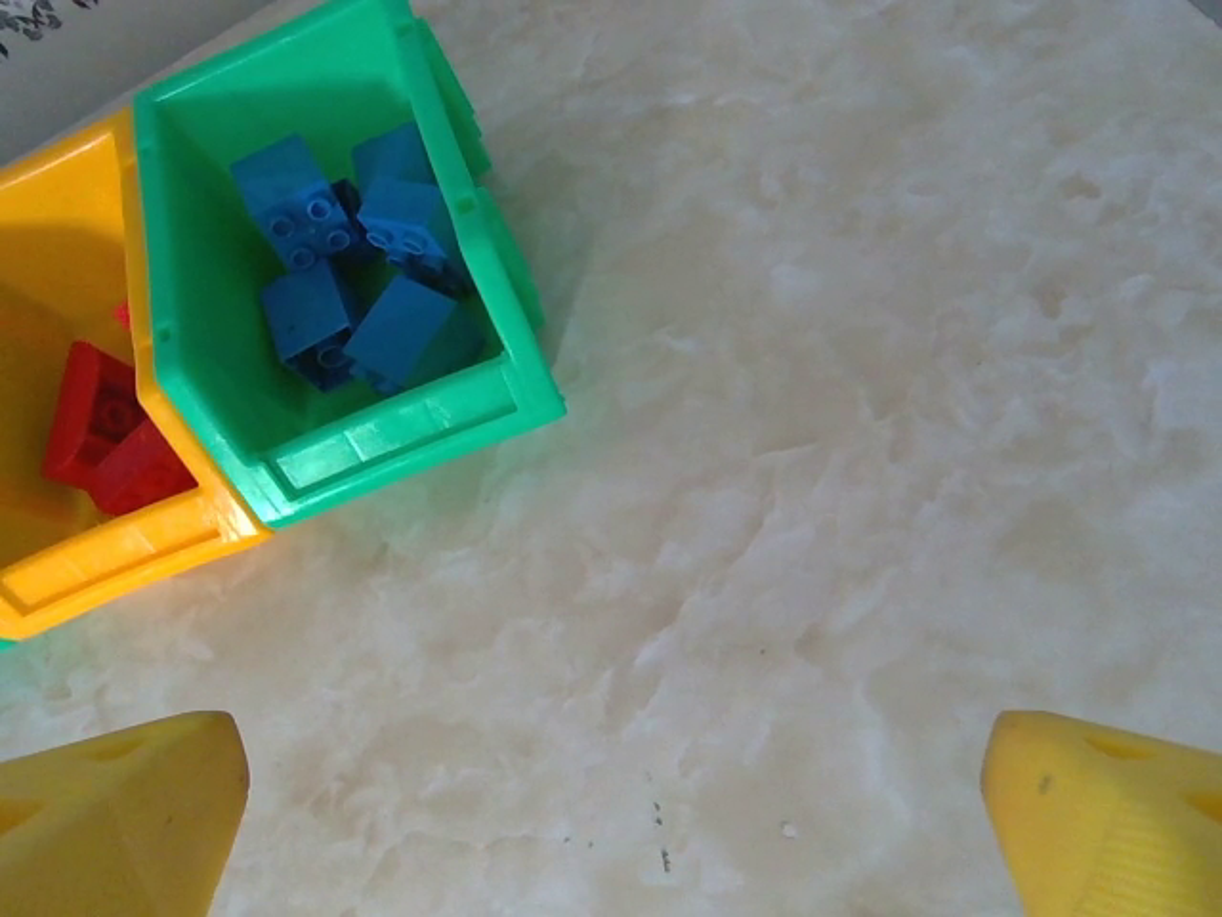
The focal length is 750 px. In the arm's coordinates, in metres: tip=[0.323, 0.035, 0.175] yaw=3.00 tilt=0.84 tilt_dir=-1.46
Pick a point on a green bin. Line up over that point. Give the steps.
Green bin: at (401, 430)
Spot straight below the gripper: (750, 743)
Gap right in the picture ≈ -0.110 m
Gap up in the picture ≈ 0.106 m
Picture right, in the arm's axes = (cos(yaw), sin(yaw)) = (cos(3.00), sin(3.00)) = (-0.990, 0.141)
Picture up, in the arm's axes = (-sin(yaw), cos(yaw)) = (-0.141, -0.990)
Move = gap right × picture right + gap up × picture up = -0.110 × (-0.990, 0.141) + 0.106 × (-0.141, -0.990) = (0.094, -0.120) m
Target = tip + move = (0.323, 0.035) + (0.094, -0.120) = (0.417, -0.085) m
Length of the move = √(0.094² + (-0.120)²) = 0.152 m
Lined up to begin with (within 0.02 m)? 0.152 ≥ 0.02, so no
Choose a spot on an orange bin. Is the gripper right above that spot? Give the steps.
Orange bin: at (115, 564)
Spot straight below the gripper: (750, 743)
Gap right in the picture ≈ -0.230 m
Gap up in the picture ≈ 0.065 m
Picture right, in the arm's axes = (cos(yaw), sin(yaw)) = (cos(3.00), sin(3.00)) = (-0.990, 0.141)
Picture up, in the arm's axes = (-sin(yaw), cos(yaw)) = (-0.141, -0.990)
Move = gap right × picture right + gap up × picture up = -0.230 × (-0.990, 0.141) + 0.065 × (-0.141, -0.990) = (0.219, -0.097) m
Target = tip + move = (0.323, 0.035) + (0.219, -0.097) = (0.542, -0.062) m
Length of the move = √(0.219² + (-0.097)²) = 0.240 m
Lined up (within 0.02 m)? 0.240 ≥ 0.02, so no
